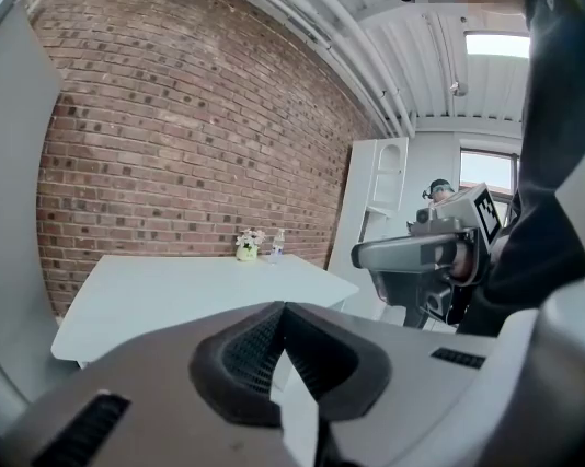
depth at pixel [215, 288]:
60 centimeters.
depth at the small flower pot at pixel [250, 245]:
90 centimeters.
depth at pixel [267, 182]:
103 centimeters.
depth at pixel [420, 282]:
15 centimeters.
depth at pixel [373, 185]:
141 centimeters.
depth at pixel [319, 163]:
133 centimeters.
